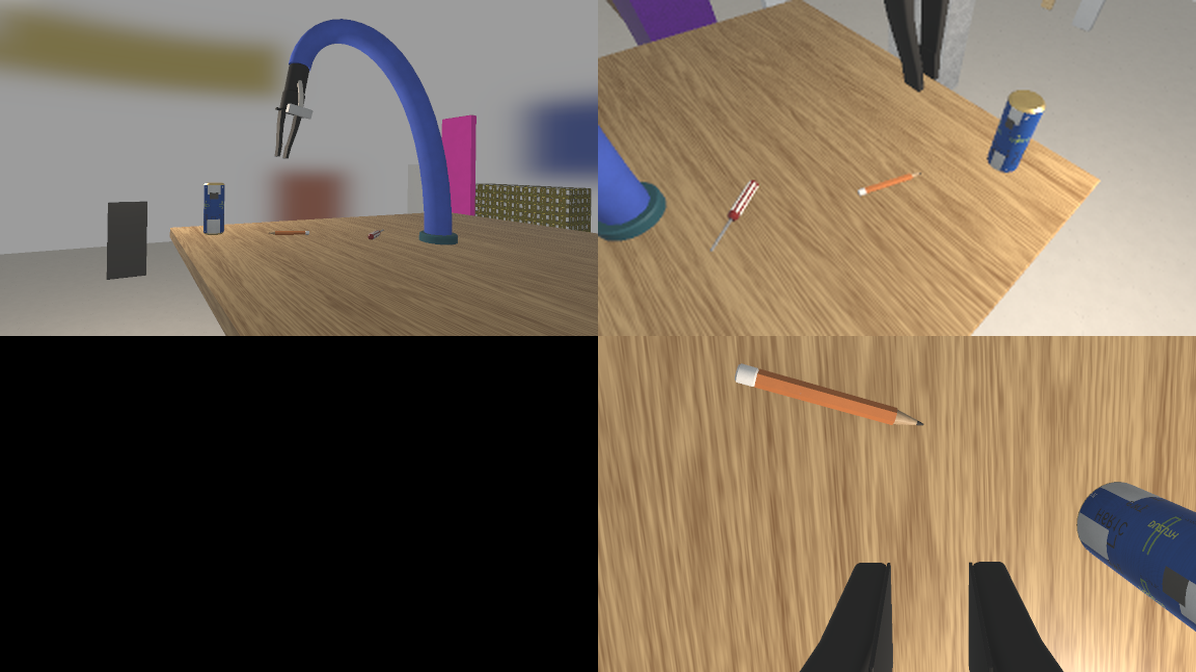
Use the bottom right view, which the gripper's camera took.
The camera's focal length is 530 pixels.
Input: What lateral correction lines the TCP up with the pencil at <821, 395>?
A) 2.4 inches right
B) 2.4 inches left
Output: B
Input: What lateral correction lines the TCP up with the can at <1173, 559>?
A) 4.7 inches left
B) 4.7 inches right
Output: B
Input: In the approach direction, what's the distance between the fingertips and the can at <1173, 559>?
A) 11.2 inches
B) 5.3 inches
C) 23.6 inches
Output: B
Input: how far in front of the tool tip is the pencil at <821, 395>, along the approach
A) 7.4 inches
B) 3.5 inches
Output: A
